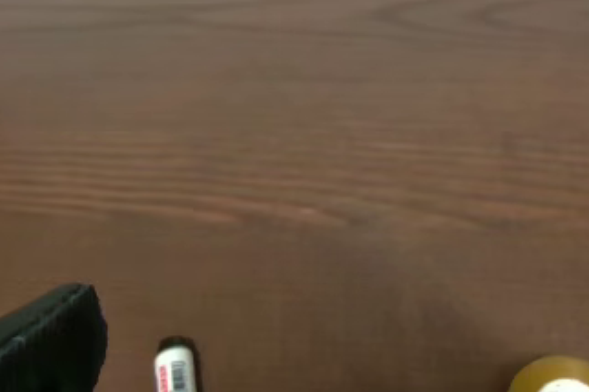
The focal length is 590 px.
Question: How far apart are the jaw tips and the white cylindrical whiteboard marker near column 175, row 363? No need to be exact. Reply in plain English.
Answer: Straight-line range from the fingertips to the white cylindrical whiteboard marker near column 175, row 363: 19 cm.

